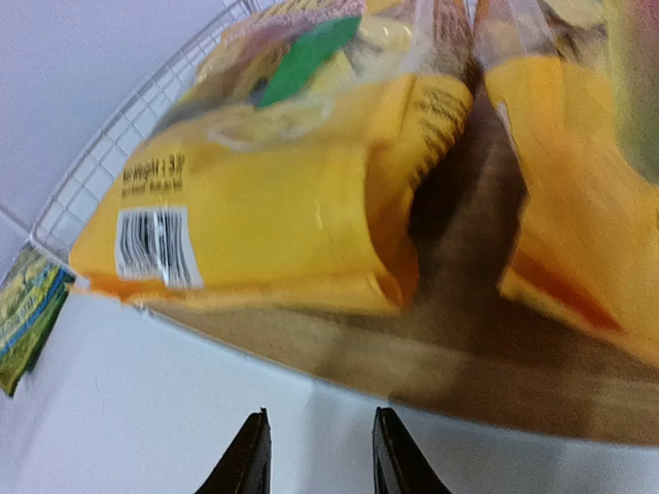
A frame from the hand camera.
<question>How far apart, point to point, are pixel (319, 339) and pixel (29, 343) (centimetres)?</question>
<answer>24.0</answer>
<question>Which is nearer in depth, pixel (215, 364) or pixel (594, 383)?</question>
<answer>pixel (594, 383)</answer>
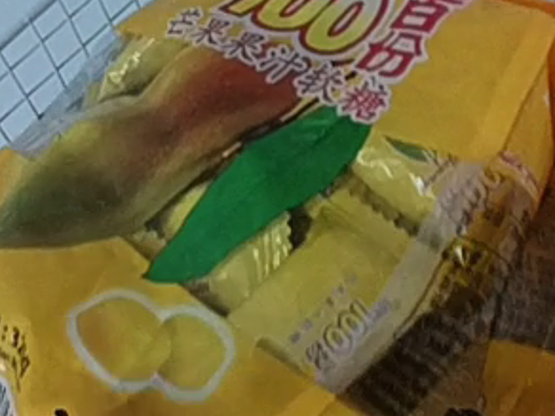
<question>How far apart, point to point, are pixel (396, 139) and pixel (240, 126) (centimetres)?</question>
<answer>3.6</answer>
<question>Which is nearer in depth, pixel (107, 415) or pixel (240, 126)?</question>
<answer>pixel (107, 415)</answer>
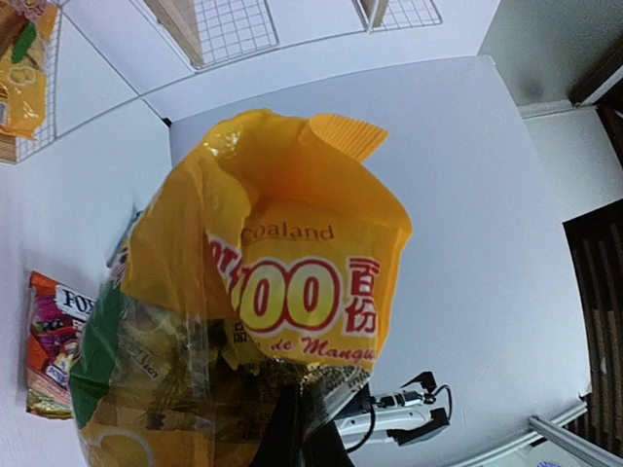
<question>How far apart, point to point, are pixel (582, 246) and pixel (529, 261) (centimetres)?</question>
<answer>187.0</answer>
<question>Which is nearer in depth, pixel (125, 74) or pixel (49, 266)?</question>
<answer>pixel (49, 266)</answer>
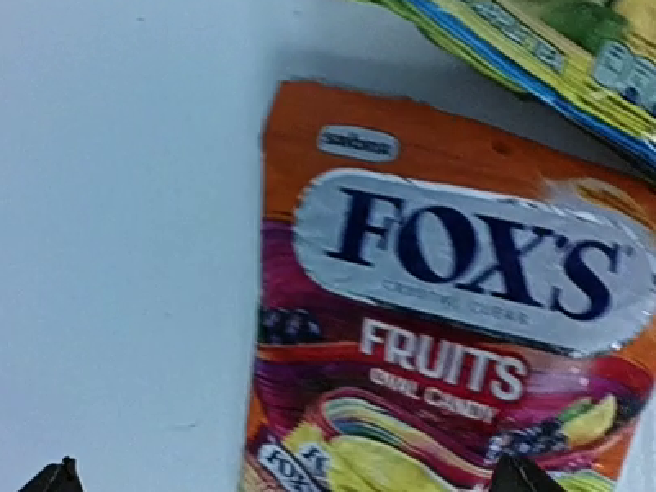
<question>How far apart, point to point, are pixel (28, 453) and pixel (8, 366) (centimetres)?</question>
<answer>5.0</answer>
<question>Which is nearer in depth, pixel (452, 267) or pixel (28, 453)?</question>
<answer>pixel (452, 267)</answer>
